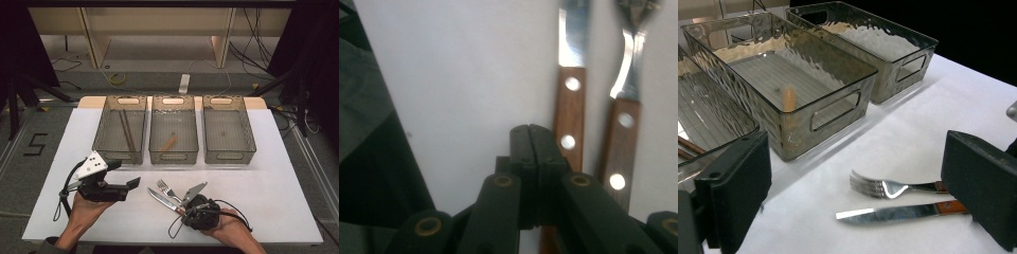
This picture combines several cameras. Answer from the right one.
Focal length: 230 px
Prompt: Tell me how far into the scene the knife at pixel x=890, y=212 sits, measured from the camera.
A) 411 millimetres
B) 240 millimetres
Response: B) 240 millimetres

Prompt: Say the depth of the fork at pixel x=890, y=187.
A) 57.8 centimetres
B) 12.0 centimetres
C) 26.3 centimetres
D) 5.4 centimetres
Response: C) 26.3 centimetres

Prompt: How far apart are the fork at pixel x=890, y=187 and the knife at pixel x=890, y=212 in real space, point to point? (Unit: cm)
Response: 3.0 centimetres.

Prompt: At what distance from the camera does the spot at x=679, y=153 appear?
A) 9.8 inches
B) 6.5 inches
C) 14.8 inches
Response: A) 9.8 inches

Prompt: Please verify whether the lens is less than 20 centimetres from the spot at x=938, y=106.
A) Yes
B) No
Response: B) No

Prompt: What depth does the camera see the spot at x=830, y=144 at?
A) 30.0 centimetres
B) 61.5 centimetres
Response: A) 30.0 centimetres

